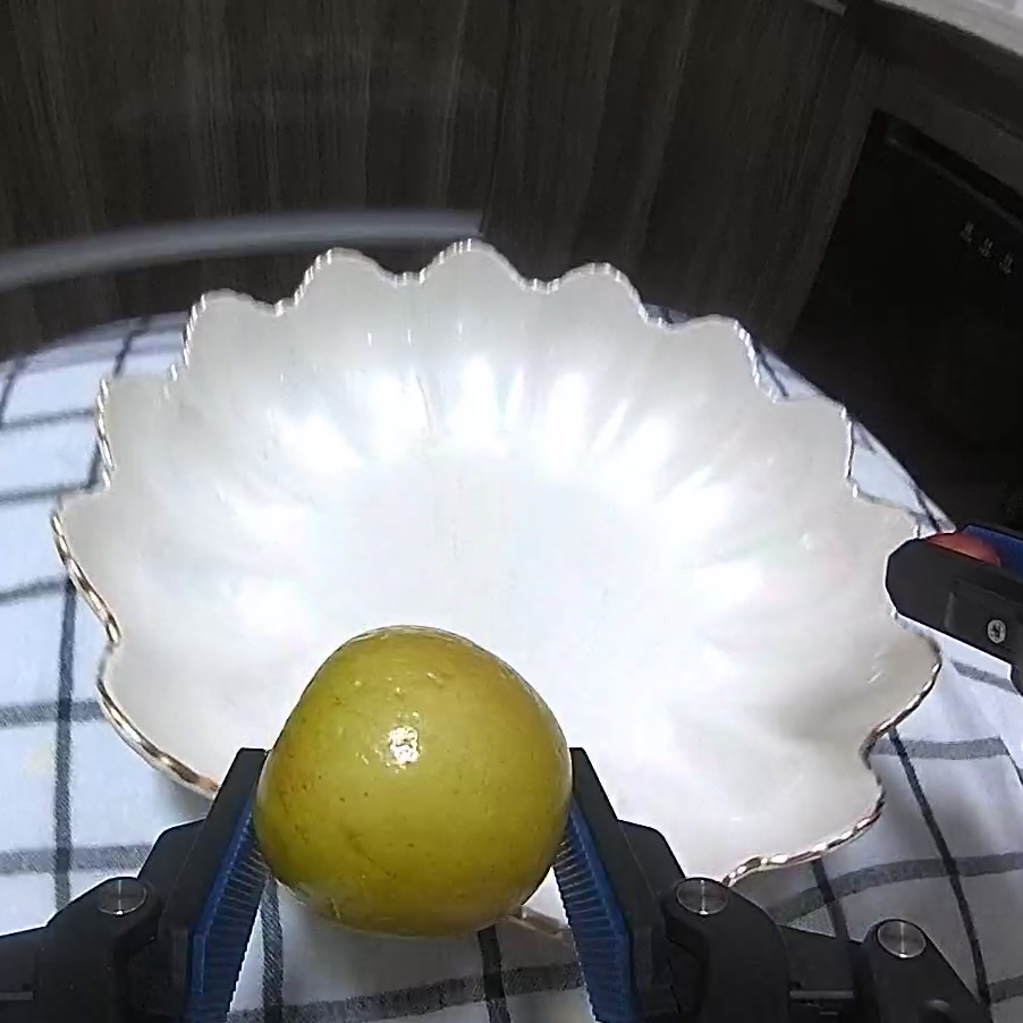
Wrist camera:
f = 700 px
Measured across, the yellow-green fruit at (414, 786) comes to 4.1cm.
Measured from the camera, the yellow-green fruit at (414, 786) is 8.3cm away.
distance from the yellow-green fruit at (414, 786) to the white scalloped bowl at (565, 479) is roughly 23.0cm
